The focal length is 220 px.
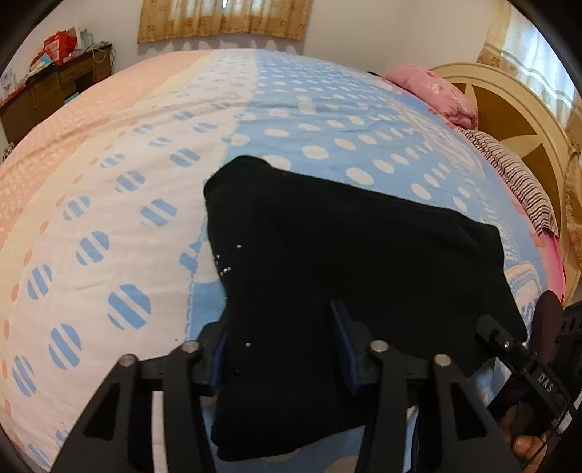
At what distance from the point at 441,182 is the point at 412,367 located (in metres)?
0.317

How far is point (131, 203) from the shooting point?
14.3 centimetres

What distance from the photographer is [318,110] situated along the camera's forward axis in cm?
31.5

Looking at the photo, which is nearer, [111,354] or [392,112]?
[111,354]

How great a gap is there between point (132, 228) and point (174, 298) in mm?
64

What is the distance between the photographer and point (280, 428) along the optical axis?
7.5cm

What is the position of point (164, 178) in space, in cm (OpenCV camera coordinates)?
(-10.2, -6.0, 16.3)

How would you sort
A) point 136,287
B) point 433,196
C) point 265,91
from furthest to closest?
point 265,91 → point 433,196 → point 136,287

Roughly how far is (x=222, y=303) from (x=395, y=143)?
1.140ft

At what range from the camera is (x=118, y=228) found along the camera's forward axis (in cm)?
12.9

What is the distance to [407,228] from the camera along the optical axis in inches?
5.24

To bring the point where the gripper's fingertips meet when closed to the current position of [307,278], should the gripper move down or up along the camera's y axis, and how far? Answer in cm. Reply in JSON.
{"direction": "up", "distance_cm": 2.0}

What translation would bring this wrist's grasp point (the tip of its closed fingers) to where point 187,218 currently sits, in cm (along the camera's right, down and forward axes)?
(-6.7, -5.6, 1.5)

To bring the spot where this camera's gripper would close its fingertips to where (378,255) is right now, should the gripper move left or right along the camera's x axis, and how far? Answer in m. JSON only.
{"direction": "right", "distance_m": 0.056}

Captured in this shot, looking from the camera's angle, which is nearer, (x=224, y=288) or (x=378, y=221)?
(x=224, y=288)

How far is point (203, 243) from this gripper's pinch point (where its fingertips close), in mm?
65

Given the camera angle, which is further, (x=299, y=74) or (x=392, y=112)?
(x=299, y=74)

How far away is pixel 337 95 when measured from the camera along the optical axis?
0.404 metres

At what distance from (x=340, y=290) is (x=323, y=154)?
169 mm

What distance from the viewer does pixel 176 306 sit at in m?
0.112

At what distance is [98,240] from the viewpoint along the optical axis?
0.119 meters

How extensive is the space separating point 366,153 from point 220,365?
277 millimetres

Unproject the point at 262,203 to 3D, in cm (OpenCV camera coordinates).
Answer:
(-1.2, -2.5, 12.3)

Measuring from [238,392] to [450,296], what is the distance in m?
0.148

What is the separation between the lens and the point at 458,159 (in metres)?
0.380

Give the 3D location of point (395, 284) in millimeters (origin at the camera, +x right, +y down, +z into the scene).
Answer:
(67, 21, 120)

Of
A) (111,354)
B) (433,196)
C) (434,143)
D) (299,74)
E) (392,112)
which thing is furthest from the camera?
(299,74)
